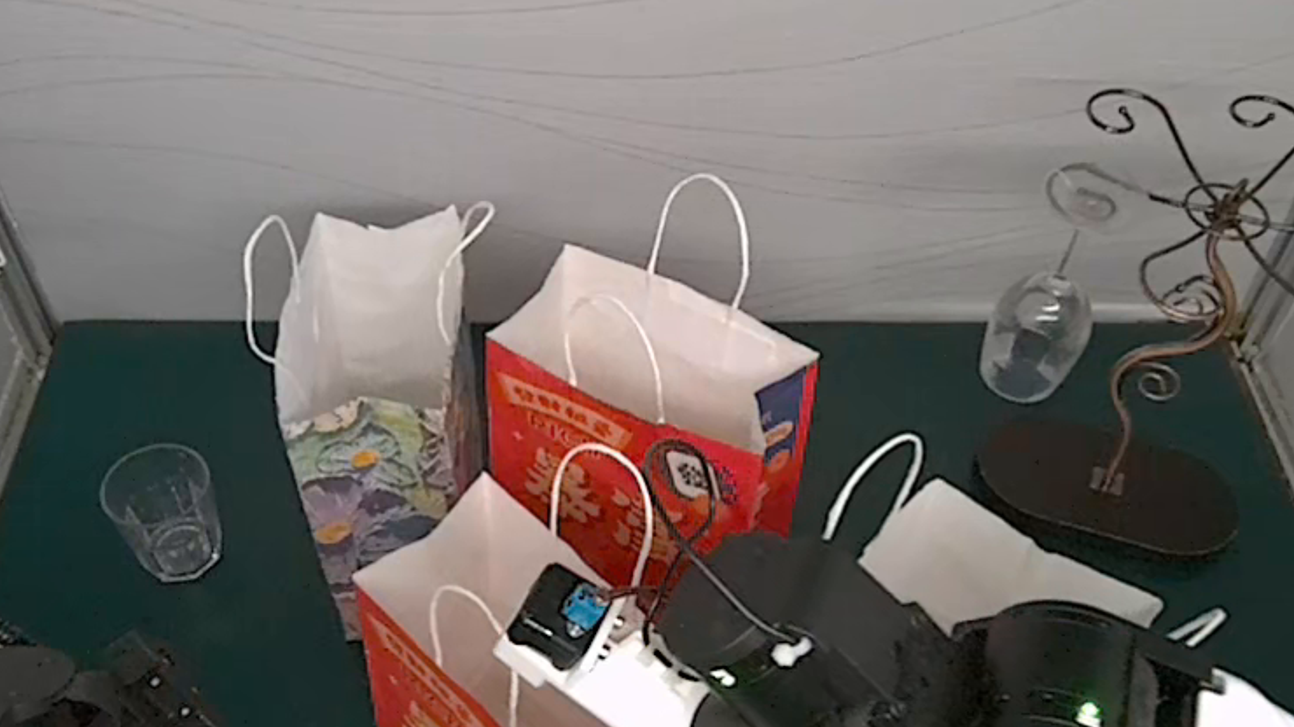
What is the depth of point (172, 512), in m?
1.07
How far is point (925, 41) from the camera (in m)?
1.06
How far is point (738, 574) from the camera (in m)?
0.45
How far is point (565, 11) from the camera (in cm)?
103.4
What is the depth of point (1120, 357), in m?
0.99
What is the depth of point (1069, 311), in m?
0.92
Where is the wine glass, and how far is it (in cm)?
(1036, 338), 94.5 cm
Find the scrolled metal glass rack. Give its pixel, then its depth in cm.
(1153, 498), 108.6 cm
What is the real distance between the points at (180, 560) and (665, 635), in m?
0.69
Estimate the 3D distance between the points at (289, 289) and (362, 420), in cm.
11.9
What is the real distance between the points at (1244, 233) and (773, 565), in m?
0.59
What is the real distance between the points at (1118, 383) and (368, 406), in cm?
59.1
